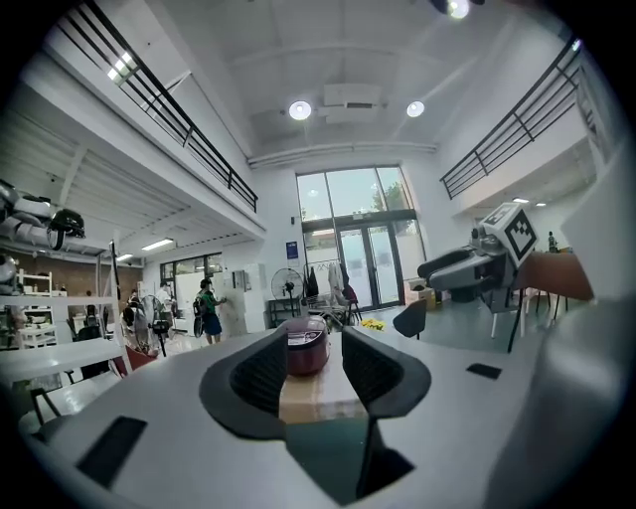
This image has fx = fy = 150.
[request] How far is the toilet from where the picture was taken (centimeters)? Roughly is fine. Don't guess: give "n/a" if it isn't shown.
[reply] n/a
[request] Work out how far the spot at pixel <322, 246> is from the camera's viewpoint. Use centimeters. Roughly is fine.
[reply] 416 cm
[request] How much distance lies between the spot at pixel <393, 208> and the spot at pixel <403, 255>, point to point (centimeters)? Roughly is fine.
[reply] 151 cm
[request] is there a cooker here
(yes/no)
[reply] yes
